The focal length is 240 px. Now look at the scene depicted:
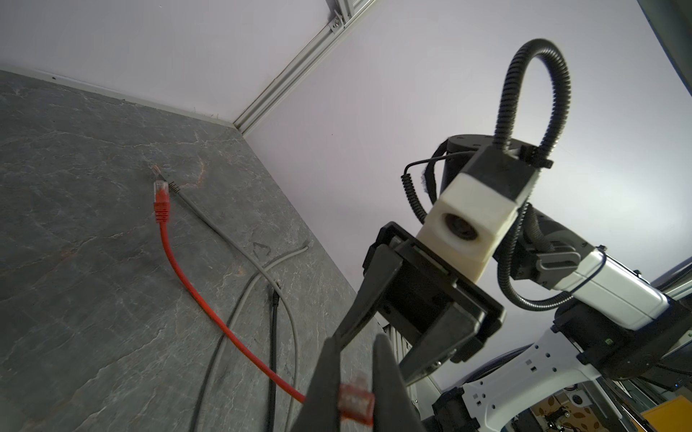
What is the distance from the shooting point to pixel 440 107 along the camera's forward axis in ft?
2.126

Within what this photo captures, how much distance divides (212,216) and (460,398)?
1.717 feet

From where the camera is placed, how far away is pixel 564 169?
0.633m

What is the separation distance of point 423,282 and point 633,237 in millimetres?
840

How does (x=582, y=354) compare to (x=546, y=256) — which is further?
(x=582, y=354)

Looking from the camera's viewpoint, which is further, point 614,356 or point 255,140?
point 255,140

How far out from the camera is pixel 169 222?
31.2 centimetres

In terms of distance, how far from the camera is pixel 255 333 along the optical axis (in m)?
0.324

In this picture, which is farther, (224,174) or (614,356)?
(224,174)

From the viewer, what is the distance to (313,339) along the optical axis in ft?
1.355

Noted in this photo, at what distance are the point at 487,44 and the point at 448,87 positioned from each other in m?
0.126

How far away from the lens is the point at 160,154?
368 mm

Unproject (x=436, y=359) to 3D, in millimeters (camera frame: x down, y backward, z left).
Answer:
(78, -139, -49)

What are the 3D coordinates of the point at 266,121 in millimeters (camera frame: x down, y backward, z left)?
(-246, -705, 244)

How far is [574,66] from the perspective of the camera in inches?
23.37

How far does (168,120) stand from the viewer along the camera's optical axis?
0.430 m

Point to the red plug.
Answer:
[356,404]

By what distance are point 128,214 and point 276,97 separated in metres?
0.509
